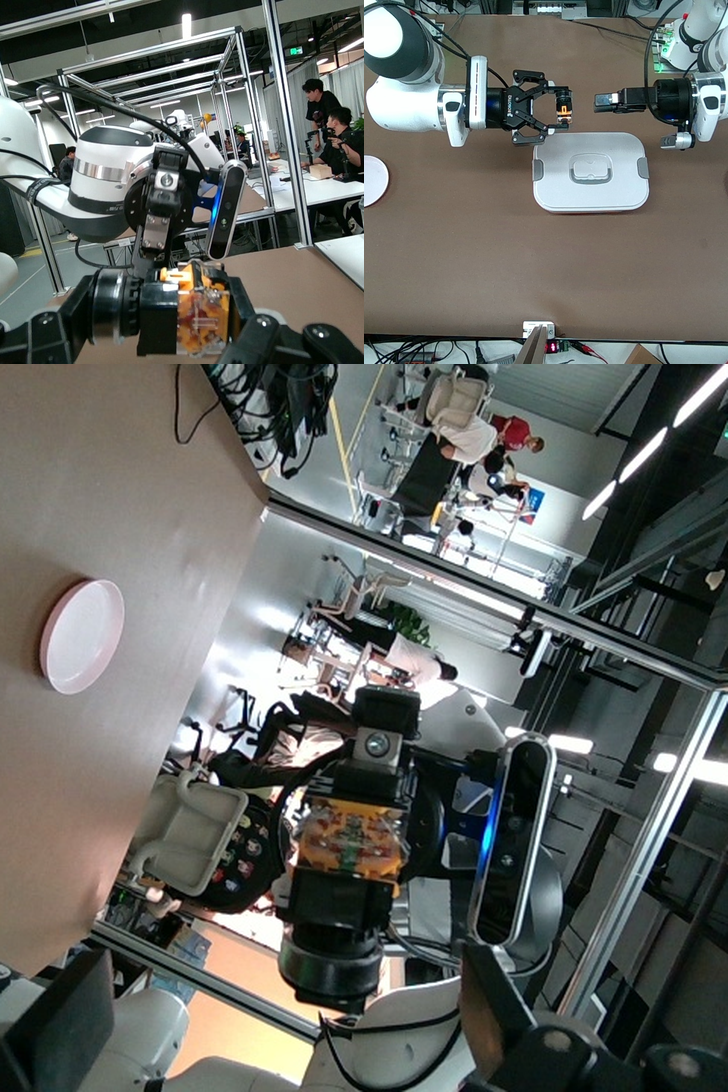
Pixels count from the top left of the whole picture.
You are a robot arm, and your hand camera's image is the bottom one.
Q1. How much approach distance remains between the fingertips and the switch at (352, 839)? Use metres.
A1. 0.163 metres forward.

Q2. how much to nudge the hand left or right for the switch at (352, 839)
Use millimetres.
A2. 24 millimetres right or so.

